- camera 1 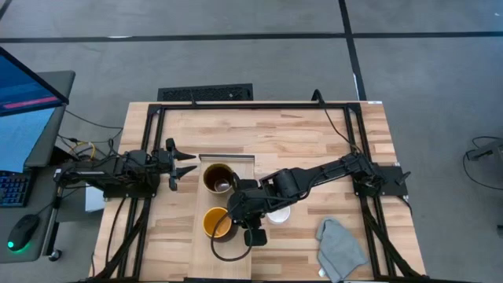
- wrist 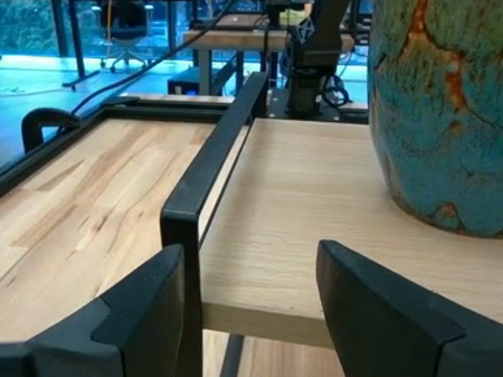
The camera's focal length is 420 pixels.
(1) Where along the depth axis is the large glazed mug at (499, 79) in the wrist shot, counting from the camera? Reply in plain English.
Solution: About 5.1 inches from the camera.
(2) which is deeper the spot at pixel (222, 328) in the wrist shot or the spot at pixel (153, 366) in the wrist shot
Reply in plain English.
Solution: The spot at pixel (222, 328) in the wrist shot sits farther back.
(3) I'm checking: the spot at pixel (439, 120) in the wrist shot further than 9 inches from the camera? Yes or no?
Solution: No.
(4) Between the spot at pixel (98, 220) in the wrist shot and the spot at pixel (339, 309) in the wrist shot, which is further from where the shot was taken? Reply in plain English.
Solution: The spot at pixel (98, 220) in the wrist shot is the more distant one.
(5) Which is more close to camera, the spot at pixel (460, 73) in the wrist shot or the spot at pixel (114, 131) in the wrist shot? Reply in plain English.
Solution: Closer: the spot at pixel (460, 73) in the wrist shot
